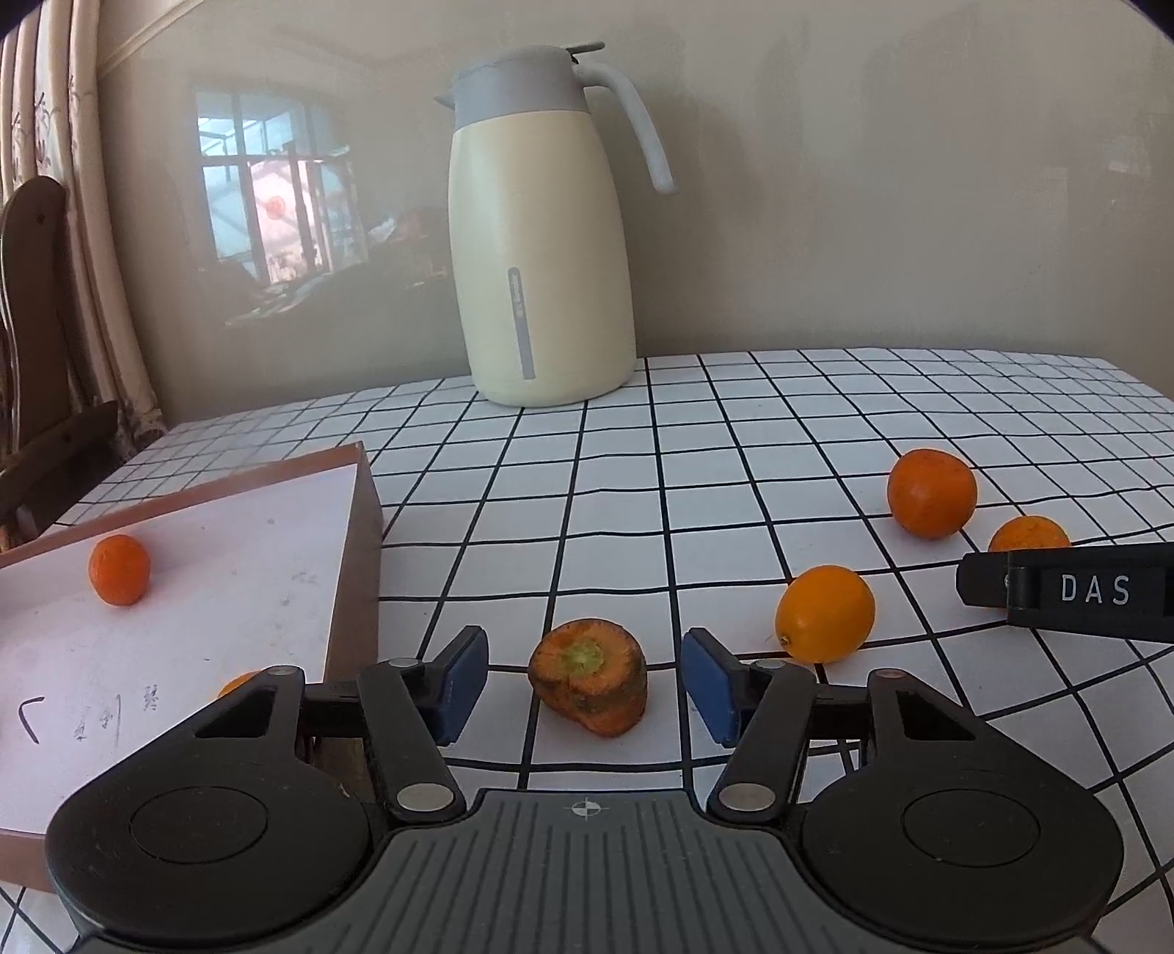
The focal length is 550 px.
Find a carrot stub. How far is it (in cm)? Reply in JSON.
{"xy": [589, 687], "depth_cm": 14.7}
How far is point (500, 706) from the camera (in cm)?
17.0
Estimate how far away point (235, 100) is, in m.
0.378
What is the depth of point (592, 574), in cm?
22.5
